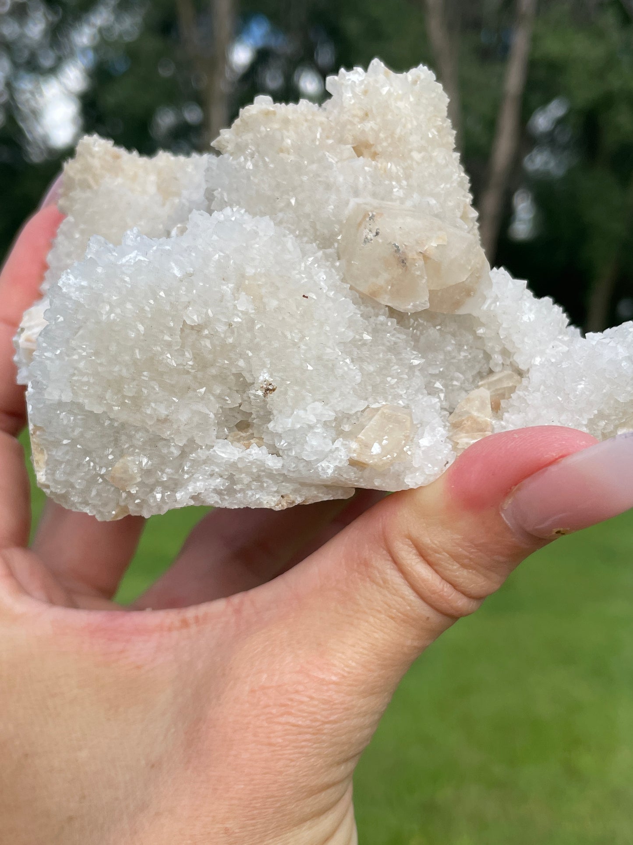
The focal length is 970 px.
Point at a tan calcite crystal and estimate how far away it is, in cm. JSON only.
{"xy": [409, 258], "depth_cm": 15.9}
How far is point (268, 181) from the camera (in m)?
0.174
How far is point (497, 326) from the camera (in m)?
0.174
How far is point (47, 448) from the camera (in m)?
0.165
